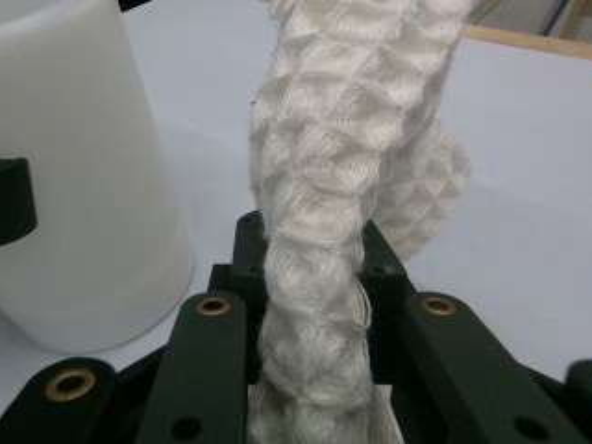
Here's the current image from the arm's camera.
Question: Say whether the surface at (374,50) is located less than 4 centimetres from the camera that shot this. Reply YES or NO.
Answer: NO.

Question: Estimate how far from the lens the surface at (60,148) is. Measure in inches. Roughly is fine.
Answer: About 4 inches.

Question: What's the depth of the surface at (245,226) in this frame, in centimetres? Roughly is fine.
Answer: About 10 centimetres.

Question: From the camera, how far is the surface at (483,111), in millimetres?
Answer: About 279 millimetres.

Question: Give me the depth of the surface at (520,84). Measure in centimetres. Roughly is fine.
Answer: About 30 centimetres.

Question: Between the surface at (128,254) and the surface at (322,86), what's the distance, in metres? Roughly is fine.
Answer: About 0.10 metres.

